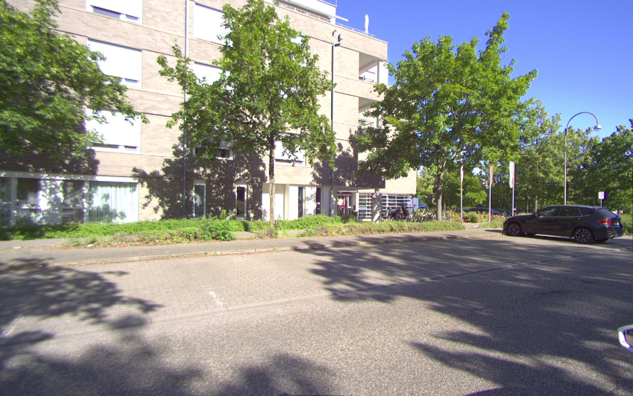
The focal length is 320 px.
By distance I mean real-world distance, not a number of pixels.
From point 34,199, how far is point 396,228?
1560 centimetres

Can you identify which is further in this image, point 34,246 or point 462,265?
point 34,246

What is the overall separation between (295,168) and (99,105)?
9.96 meters

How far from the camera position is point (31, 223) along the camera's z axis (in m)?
11.3

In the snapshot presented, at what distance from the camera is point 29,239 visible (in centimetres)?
1004

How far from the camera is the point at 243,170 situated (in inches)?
689

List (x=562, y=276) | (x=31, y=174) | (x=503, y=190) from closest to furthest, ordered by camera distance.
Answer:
(x=562, y=276)
(x=31, y=174)
(x=503, y=190)

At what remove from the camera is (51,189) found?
44.7ft

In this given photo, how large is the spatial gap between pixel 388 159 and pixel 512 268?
11.3m

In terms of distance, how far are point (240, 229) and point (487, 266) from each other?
31.0 ft

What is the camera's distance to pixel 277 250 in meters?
9.44

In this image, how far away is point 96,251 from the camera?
26.6ft

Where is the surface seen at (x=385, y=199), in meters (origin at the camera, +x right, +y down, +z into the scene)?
(6.37, -0.09, 31.24)

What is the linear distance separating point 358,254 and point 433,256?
6.85 ft

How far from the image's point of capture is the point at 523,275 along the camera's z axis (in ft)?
22.9

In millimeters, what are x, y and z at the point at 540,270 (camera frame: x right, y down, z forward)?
(5112, 1553, 7485)

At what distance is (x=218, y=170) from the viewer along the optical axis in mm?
16880

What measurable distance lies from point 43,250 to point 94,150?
729 cm

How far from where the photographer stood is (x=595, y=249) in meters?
10.9

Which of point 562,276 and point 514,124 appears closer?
point 562,276

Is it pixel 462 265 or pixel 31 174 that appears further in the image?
pixel 31 174

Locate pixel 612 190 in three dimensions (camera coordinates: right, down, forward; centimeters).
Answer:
(3263, -105, 3610)

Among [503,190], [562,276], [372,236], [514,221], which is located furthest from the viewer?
[503,190]
